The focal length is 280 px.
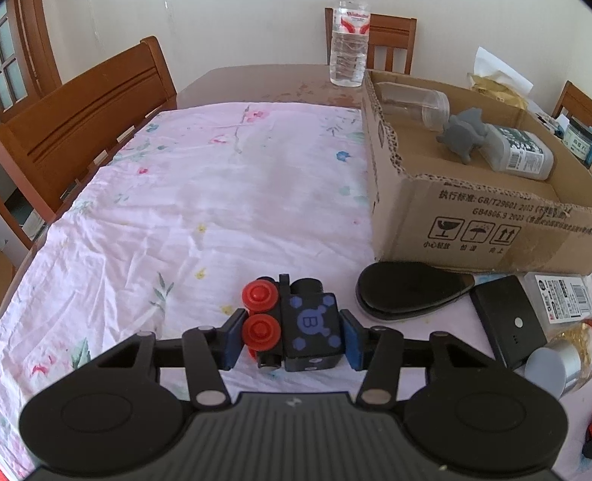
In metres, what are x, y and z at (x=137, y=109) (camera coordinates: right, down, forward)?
(-0.302, -0.253, 0.431)

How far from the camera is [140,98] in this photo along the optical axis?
1.416 ft

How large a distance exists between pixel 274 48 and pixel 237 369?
1321mm

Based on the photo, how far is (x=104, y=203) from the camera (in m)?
0.242

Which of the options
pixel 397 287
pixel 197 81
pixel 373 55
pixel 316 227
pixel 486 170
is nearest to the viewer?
pixel 397 287

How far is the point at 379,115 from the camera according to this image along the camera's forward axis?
0.188 metres

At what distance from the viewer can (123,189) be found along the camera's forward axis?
0.257 metres

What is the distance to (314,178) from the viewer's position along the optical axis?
0.840 feet

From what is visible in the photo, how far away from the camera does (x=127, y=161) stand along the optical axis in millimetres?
293

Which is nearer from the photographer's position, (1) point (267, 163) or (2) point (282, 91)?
(1) point (267, 163)

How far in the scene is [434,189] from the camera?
0.133m

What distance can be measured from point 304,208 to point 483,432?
0.663 ft

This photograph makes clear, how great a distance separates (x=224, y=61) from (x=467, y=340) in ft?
4.641

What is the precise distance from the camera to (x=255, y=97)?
42.1 centimetres

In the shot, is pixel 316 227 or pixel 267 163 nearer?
pixel 316 227

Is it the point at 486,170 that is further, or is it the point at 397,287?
the point at 486,170

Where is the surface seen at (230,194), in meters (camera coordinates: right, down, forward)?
(-0.057, -0.040, 0.239)

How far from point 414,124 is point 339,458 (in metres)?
0.352

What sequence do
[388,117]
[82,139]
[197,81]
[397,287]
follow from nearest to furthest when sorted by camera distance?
[397,287], [388,117], [82,139], [197,81]

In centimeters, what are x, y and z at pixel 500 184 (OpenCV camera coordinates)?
(21.3, -6.0, 23.2)

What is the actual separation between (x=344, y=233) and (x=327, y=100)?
28.7 cm

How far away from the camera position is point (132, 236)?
0.210 meters

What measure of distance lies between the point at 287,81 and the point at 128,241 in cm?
42.2
